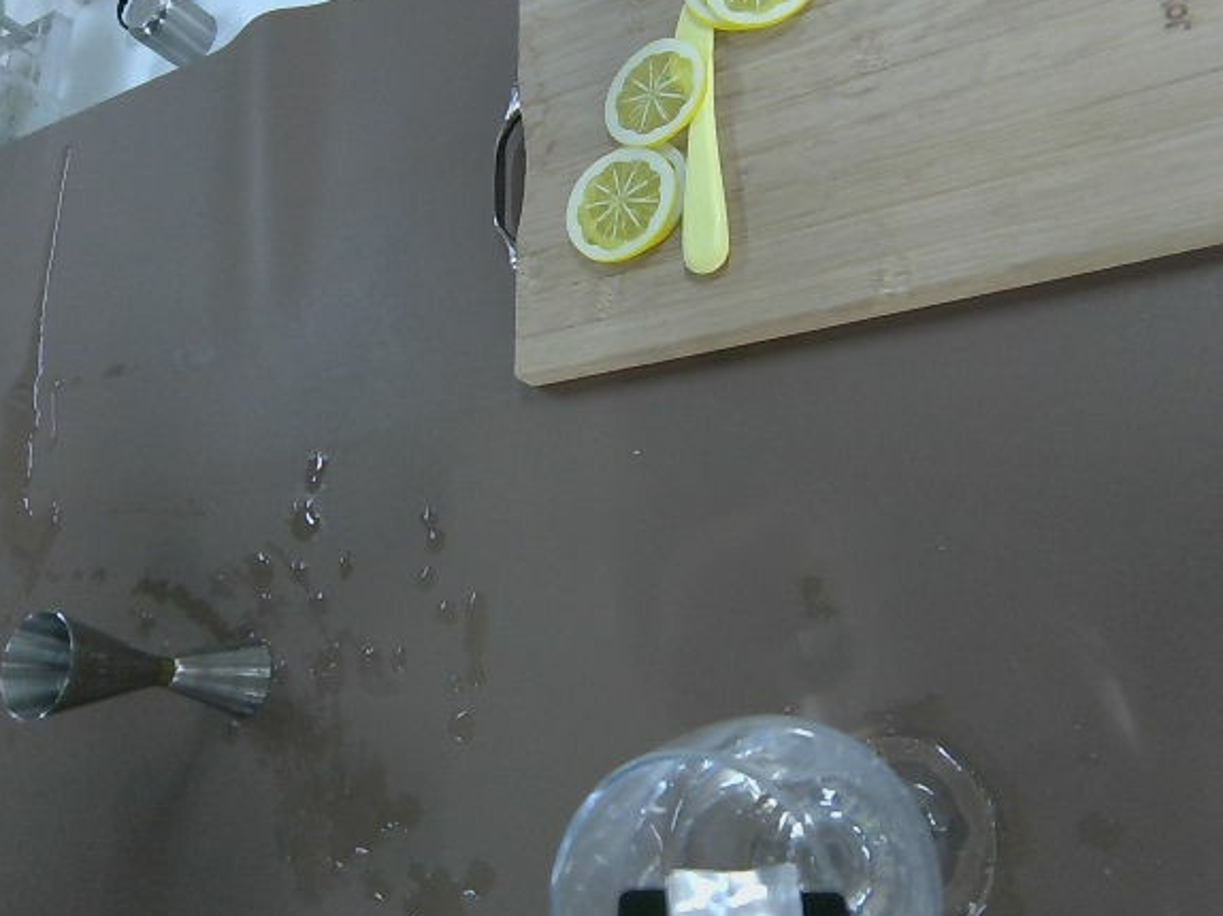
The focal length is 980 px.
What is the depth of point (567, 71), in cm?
51.6
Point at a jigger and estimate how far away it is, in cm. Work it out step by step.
Position in the image: (60, 663)
Edge pixels: (1, 665), (271, 665)
Size in pixels = 271 - 1 = 270 px
True size ~ 12.3 cm
Depth = focal length * true size / size in pixels = 980 * 12.3 / 270 = 44.6 cm
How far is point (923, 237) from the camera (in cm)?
40.4
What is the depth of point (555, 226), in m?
0.491
